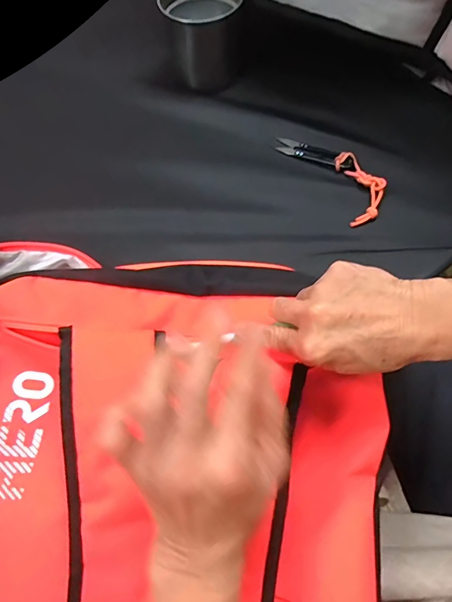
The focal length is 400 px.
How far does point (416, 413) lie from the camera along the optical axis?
0.453 metres

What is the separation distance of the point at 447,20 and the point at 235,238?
302 mm

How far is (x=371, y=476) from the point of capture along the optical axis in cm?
32.0

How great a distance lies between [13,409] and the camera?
13.20 inches

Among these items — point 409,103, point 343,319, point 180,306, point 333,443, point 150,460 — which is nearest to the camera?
point 150,460

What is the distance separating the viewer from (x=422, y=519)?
39.5cm

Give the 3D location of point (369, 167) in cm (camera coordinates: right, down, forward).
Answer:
(16.7, -15.6, 45.9)

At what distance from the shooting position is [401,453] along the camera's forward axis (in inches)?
18.57

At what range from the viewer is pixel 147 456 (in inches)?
8.31

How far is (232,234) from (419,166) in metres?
0.230

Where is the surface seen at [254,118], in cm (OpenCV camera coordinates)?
(3.6, -23.2, 50.3)

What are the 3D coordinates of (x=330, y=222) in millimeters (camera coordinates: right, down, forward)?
(118, -88, 445)

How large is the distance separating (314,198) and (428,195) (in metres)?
0.126

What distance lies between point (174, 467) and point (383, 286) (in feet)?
0.595

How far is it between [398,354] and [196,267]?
0.651ft

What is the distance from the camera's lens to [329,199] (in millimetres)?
456

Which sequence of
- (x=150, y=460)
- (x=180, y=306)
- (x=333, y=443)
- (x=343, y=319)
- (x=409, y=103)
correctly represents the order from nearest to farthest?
(x=150, y=460) < (x=343, y=319) < (x=333, y=443) < (x=180, y=306) < (x=409, y=103)

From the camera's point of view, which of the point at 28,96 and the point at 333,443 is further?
the point at 28,96

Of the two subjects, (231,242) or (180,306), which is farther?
(231,242)

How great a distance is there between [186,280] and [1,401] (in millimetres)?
186

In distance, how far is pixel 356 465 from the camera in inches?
12.70

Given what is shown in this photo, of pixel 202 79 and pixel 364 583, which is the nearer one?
pixel 364 583

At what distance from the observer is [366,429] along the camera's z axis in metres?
0.326
